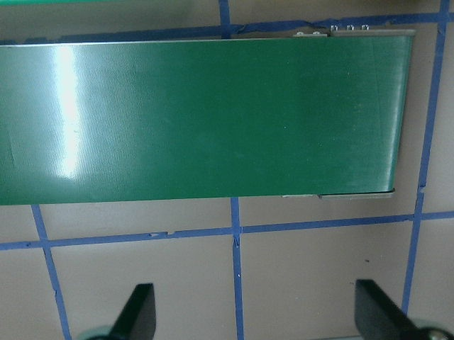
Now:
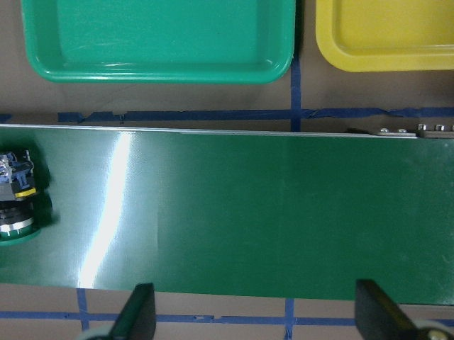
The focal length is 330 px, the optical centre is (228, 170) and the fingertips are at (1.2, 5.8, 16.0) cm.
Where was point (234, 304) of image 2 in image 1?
[185, 219]
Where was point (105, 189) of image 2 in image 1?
[58, 106]
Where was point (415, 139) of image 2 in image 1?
[325, 38]
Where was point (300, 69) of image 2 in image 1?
out of view
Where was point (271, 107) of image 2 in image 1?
[202, 24]
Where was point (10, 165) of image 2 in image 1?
out of view
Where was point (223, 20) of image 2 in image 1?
out of view
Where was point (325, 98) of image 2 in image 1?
[252, 12]
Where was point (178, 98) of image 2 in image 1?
[110, 19]
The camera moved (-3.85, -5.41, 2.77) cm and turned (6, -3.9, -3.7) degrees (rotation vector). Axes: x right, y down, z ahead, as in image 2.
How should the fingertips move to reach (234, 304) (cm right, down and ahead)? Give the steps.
Same point in image 1: (185, 219)
Lens distortion: small
Corrected for the turn = (185, 219) rotated by (-6, 3.9, 3.7) degrees = (203, 252)
Shift in y = 252 − 304 = -52 px
Pixels from centre = 252 − 170 = 82 px
Depth = (focal length × move down − pixels from centre × move ahead) ÷ shift = (330 × (-5.41) − 82 × 2.77) ÷ (-52) = (-1785.3 − 227.14) ÷ (-52) = -2012.44 ÷ (-52) = 38.7 cm
Right of the camera = (x − centre x) × depth ÷ focal length = (234 − 228) × 38.7 ÷ 330 = 0.7 cm
Down from the camera = (y − centre y) × depth ÷ focal length = (304 − 170) × 38.7 ÷ 330 = 15.7 cm
Offset = (right, down, depth) − fingertips = (0.7, 15.7, 38.7) − (1.2, 5.8, 16.0) = (-0.5, 9.9, 22.7) cm
Would closing now pinch that exact spot? no
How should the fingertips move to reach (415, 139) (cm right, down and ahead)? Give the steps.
Same point in image 1: (325, 38)
Lens distortion: small
Corrected for the turn = (325, 38) rotated by (-6, 3.9, 3.7) degrees = (353, 81)
Shift in x = 353 − 415 = -62 px
Pixels from centre = 353 − 228 = 125 px
Depth = (focal length × move right − pixels from centre × move ahead) ÷ shift = (330 × (-3.85) − 125 × 2.77) ÷ (-62) = (-1270.5 − 346.25) ÷ (-62) = -1616.75 ÷ (-62) = 26.1 cm
Right of the camera = (x − centre x) × depth ÷ focal length = (415 − 228) × 26.1 ÷ 330 = 14.8 cm
Down from the camera = (y − centre y) × depth ÷ focal length = (139 − 170) × 26.1 ÷ 330 = -2.5 cm
Offset = (right, down, depth) − fingertips = (14.8, -2.5, 26.1) − (1.2, 5.8, 16.0) = (13.6, -8.3, 10.1) cm
Would closing now pinch that exact spot? no
